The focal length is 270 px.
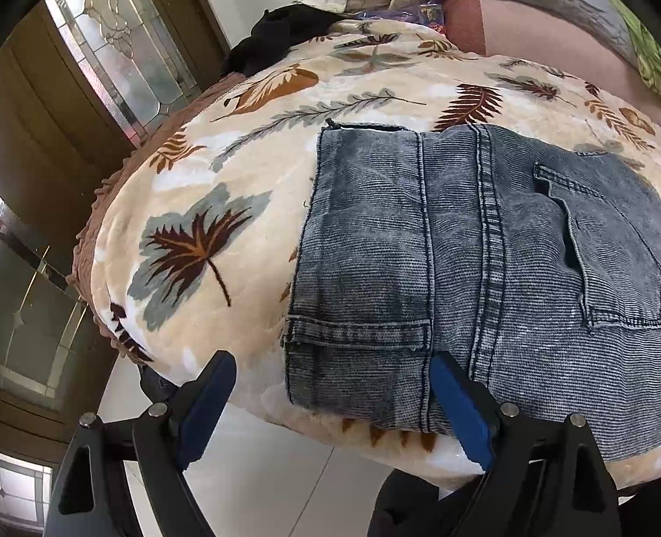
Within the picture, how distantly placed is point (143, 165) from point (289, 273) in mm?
292

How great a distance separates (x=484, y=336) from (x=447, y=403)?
3.2cm

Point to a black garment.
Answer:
(277, 35)

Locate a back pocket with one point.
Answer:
[614, 260]

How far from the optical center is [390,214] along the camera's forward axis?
0.14 m

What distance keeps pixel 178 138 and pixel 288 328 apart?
1.163 ft

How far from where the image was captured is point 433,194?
0.453ft

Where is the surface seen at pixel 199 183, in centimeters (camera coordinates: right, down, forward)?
(-13.3, -8.8, 24.4)

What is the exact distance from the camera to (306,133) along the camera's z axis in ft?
0.81

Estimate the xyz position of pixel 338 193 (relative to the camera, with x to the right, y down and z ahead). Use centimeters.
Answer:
(0.5, -4.3, 15.0)

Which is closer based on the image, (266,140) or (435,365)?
(435,365)

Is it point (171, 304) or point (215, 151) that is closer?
point (171, 304)

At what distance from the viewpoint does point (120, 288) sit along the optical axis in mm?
212

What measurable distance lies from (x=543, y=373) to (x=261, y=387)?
14.7cm

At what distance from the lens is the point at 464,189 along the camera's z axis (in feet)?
0.43

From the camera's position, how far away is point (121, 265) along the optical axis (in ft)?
0.72

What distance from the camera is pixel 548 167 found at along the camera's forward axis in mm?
128

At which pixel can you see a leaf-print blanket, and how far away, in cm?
[199,189], 23.7 cm

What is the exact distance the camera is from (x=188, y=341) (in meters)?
0.17

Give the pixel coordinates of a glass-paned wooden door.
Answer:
(92, 76)

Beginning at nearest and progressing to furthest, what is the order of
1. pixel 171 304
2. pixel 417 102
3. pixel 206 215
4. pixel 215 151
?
pixel 171 304 < pixel 206 215 < pixel 417 102 < pixel 215 151
